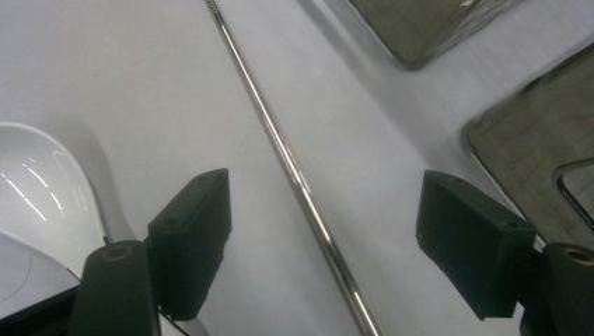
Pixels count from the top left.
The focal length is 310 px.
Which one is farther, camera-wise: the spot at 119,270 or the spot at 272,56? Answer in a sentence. Between the spot at 119,270 and the spot at 272,56, the more distant from the lens is the spot at 272,56.
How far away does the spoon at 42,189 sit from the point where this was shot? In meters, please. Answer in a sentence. Seen from the camera, the spoon at 42,189 lies at a depth of 0.129 meters.
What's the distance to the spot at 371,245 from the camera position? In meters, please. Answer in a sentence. Judging by eye, the spot at 371,245 is 0.145 meters from the camera.
